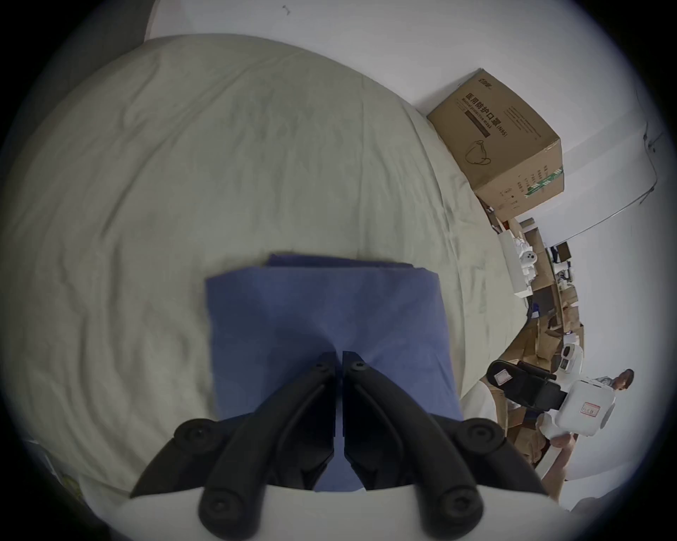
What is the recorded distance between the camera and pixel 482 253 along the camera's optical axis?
44.8 cm

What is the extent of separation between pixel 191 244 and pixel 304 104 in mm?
308

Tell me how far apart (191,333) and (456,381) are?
32.7cm

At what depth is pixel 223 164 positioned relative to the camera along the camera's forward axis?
0.159m

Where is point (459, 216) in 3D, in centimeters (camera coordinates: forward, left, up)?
(42.2, -29.4, 13.4)

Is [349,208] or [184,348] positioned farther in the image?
[349,208]

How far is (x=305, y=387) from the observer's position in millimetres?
69

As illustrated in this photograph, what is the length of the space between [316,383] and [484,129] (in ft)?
3.594

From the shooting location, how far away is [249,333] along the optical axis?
13.1 centimetres

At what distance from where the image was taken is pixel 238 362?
0.403ft

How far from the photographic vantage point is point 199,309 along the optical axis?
0.119 meters

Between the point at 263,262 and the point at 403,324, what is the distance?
0.132 metres

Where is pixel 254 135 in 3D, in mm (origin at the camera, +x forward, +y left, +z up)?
(189, 100, 162)

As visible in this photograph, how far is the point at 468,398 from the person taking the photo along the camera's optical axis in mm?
275

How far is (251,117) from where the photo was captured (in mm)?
197

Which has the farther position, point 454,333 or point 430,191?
point 430,191

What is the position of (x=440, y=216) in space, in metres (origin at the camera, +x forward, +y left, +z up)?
(0.354, -0.201, 0.108)

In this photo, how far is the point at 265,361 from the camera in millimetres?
128

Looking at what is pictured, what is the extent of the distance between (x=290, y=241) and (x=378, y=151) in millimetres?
268

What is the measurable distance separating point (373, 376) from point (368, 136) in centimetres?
39.2

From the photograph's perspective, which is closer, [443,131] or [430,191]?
[430,191]

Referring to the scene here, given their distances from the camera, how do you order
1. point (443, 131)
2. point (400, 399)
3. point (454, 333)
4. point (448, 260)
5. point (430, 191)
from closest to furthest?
point (400, 399) < point (454, 333) < point (448, 260) < point (430, 191) < point (443, 131)

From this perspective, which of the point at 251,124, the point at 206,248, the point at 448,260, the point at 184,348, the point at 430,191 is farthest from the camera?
the point at 430,191
